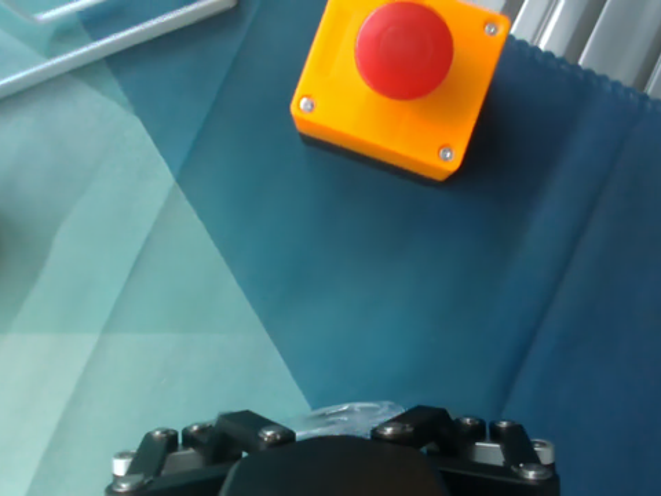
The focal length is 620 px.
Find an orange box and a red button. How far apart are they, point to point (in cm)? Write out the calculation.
Orange box: pixel (412, 132), depth ~ 26.7 cm
Red button: pixel (405, 39), depth ~ 24.5 cm
Gap in the image plane ~ 3.3 cm
Depth gap = 26.7 - 24.5 = 2.2 cm
Straight-line distance = sqrt(gap in the image plane**2 + depth gap**2) = sqrt(3.3**2 + 2.2**2) = 4.0 cm
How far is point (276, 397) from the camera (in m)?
0.33
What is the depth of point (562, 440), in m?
0.32
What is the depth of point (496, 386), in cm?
32.5
